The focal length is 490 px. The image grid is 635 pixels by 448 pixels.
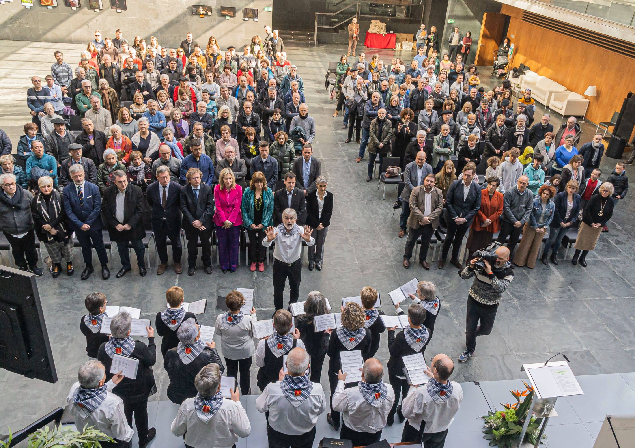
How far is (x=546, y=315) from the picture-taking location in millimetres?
7211

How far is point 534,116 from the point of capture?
16.8 meters

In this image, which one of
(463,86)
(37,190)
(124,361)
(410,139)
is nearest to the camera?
(124,361)

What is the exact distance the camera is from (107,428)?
3.80 meters

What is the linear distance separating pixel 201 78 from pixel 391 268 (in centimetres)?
852

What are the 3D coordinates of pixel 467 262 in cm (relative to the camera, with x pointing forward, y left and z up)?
(826, -255, -65)

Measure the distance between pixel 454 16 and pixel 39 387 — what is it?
943 inches

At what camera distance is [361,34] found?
27859 mm

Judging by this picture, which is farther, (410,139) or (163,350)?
(410,139)

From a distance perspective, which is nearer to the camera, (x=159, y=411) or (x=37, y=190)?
(x=159, y=411)

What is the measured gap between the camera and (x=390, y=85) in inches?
497

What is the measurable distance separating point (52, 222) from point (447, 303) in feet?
19.2

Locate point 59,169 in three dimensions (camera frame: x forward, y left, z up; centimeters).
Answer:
(845, 447, 95)

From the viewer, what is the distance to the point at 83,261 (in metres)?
7.71

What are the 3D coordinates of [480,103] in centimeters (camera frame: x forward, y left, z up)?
(1244, -415, 307)

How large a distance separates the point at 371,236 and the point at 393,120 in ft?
13.4

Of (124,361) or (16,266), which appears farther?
(16,266)

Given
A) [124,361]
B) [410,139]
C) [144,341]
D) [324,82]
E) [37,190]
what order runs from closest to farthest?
[124,361], [144,341], [37,190], [410,139], [324,82]

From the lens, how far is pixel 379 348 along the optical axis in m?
6.38

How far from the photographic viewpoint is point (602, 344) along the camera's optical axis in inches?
265

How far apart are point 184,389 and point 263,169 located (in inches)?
165

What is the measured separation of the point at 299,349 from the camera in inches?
152

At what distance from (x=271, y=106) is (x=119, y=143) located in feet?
13.2
